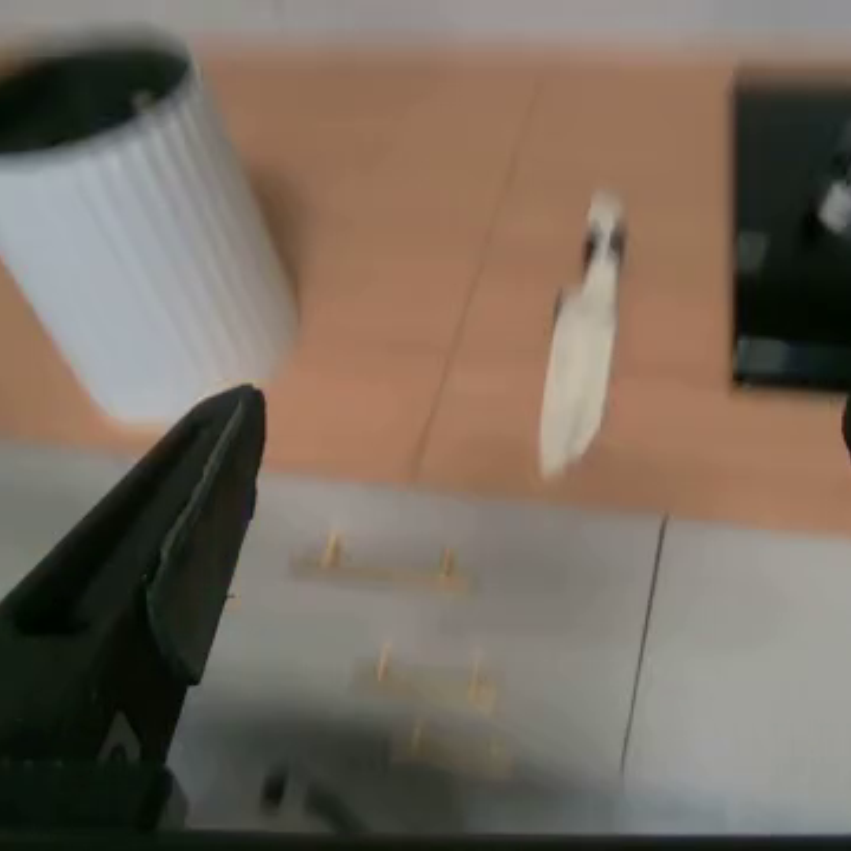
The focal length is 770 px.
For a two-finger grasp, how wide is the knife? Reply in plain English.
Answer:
40 mm wide.
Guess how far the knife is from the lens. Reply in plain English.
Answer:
502 mm from the camera.
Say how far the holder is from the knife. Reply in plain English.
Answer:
They're about 278 mm apart.
